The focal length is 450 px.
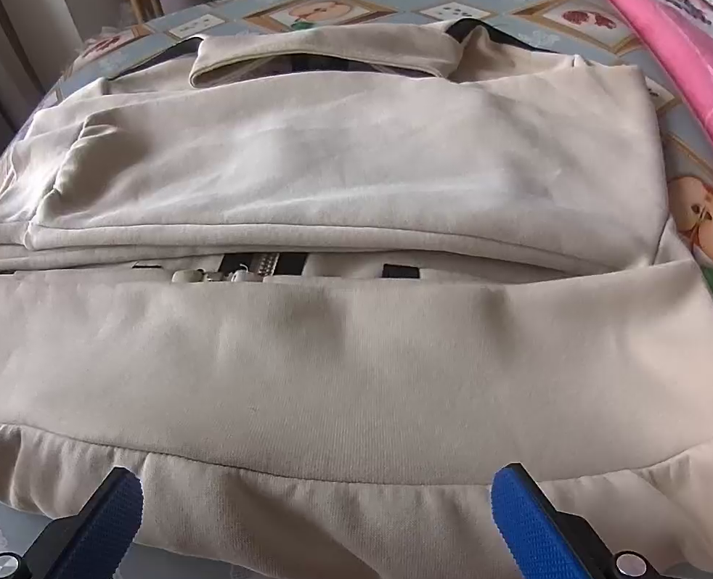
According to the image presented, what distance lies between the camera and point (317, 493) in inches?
4.78

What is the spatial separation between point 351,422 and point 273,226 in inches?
3.63

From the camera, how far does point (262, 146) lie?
24.7 centimetres

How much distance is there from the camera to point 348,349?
0.169 metres

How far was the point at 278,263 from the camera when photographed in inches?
8.05

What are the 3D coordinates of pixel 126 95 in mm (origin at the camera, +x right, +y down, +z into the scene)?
(-181, -166, 305)

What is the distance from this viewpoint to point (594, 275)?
0.179 meters

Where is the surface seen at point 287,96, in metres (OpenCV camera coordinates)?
(-0.043, -0.130, 0.275)

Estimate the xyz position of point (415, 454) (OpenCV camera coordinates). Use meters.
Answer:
(0.021, 0.055, 0.141)

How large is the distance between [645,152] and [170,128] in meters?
0.302

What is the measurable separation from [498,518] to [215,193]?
19.7cm

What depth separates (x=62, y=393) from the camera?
0.495ft

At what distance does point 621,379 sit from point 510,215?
0.272 feet

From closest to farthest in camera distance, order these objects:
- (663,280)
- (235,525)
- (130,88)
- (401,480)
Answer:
(235,525) < (401,480) < (663,280) < (130,88)

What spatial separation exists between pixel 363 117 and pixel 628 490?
236 mm

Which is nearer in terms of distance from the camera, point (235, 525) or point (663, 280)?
point (235, 525)

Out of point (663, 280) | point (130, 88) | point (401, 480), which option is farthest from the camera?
point (130, 88)

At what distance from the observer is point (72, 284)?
0.637 feet

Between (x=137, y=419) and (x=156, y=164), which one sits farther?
(x=156, y=164)

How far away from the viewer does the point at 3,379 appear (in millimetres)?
162

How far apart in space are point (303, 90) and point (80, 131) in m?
0.161

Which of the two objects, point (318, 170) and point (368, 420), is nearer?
point (368, 420)

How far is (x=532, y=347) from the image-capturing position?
0.544 ft
